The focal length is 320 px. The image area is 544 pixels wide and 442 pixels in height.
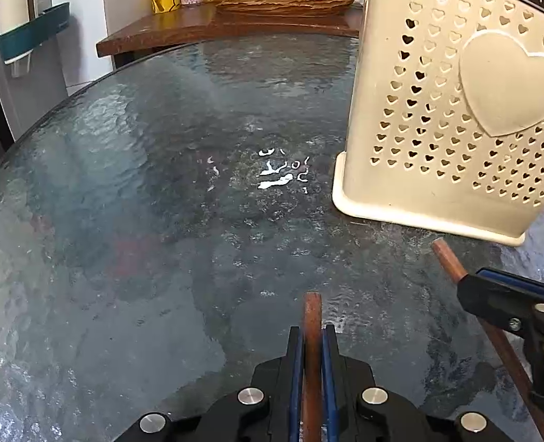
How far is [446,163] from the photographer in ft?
0.46

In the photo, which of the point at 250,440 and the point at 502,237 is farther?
the point at 502,237

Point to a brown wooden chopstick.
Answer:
(312, 423)

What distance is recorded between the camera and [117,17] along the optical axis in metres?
0.60

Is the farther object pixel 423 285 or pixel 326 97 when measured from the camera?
pixel 326 97

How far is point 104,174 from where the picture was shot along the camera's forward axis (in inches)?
8.28

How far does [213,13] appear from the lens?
0.64m

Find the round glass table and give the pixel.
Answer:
[107,216]

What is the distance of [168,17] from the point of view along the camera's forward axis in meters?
0.66

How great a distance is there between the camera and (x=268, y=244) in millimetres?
165

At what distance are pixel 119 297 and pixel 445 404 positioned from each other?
0.16 metres

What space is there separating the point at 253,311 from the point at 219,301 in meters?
0.02

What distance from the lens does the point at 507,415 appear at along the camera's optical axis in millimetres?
94

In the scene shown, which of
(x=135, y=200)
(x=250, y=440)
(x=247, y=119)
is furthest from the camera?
(x=247, y=119)

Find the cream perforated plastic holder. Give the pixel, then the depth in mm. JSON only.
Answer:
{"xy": [486, 96], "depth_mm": 105}

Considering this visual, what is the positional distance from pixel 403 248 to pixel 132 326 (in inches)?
5.68

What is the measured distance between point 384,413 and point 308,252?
102 mm

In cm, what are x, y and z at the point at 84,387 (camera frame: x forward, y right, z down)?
(11.0, -8.7, 7.0)

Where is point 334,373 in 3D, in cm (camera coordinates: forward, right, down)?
(8.6, 1.8, 4.5)

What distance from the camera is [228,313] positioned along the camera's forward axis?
0.14m
